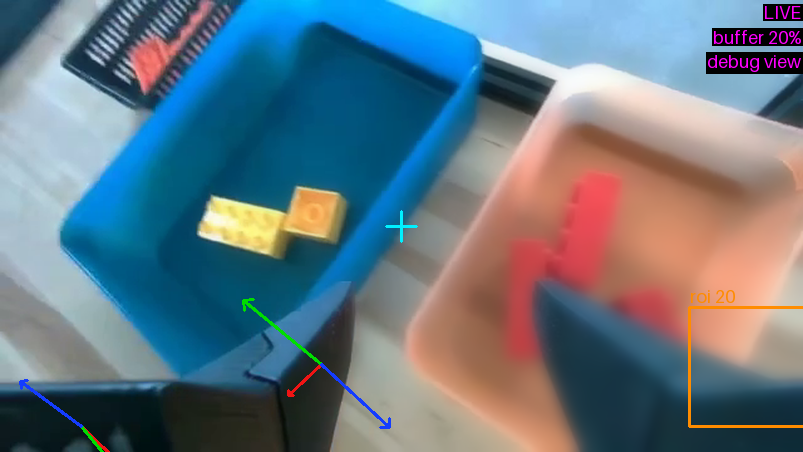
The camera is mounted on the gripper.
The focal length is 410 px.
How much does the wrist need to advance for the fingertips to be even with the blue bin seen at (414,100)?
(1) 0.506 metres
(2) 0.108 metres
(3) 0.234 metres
3
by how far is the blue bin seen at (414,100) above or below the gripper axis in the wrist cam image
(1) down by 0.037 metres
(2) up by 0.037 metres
2
